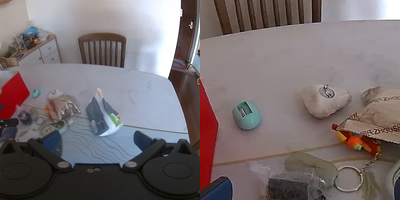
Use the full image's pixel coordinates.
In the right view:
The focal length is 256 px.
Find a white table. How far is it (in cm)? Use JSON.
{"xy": [351, 47], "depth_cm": 41.1}
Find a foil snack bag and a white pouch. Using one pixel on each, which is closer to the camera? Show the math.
Foil snack bag: at (388, 119), depth ≈ 24.6 cm
White pouch: at (325, 100), depth ≈ 28.6 cm
Compare the depths: 24.6 < 28.6
Answer: foil snack bag
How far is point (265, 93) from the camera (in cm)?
33.7
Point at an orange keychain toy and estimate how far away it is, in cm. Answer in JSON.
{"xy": [357, 144], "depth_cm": 25.2}
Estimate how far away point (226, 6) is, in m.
0.939
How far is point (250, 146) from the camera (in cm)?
27.5
